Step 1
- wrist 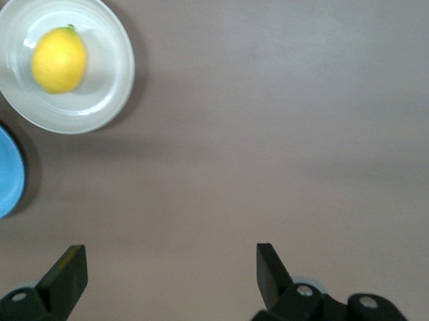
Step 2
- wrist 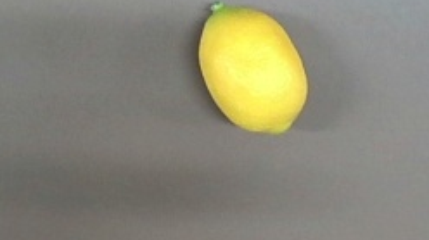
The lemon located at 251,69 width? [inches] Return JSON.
{"result_in": 2.6}
